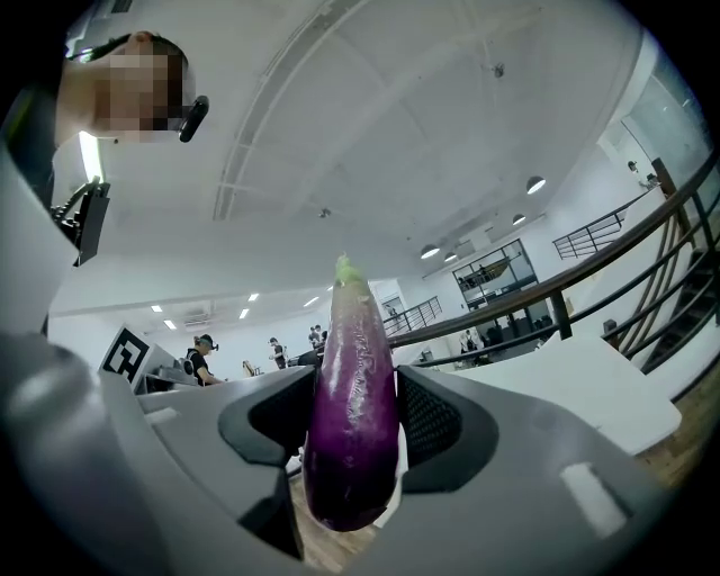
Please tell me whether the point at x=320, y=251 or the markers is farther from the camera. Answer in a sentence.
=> I don't see the markers anywhere in the frame.
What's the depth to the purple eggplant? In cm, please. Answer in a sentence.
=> I'd estimate 7 cm.
